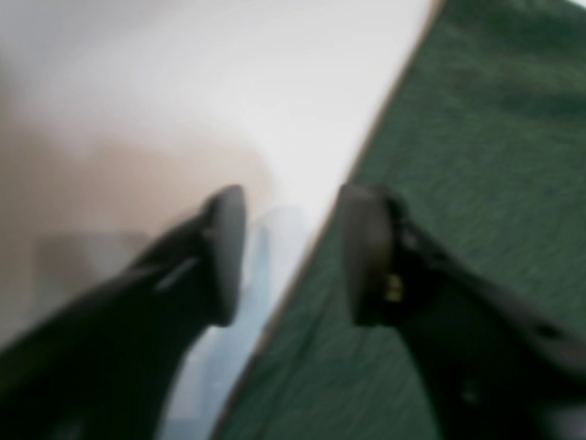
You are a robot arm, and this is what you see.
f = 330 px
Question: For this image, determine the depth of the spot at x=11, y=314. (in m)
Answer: 0.171 m

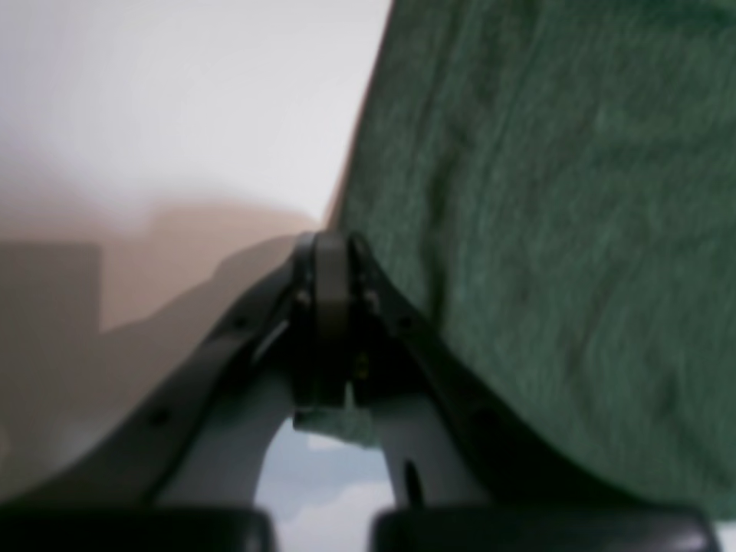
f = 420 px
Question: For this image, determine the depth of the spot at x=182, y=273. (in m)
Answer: 0.128 m

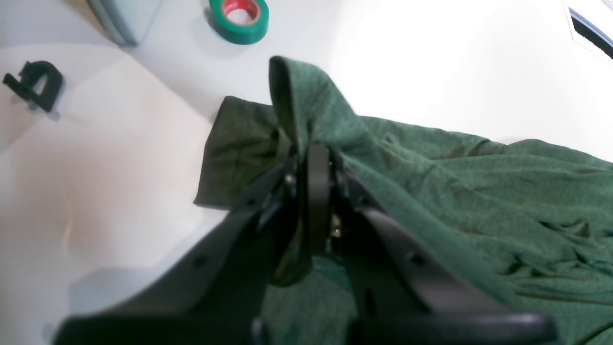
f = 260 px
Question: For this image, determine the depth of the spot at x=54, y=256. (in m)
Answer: 0.198 m

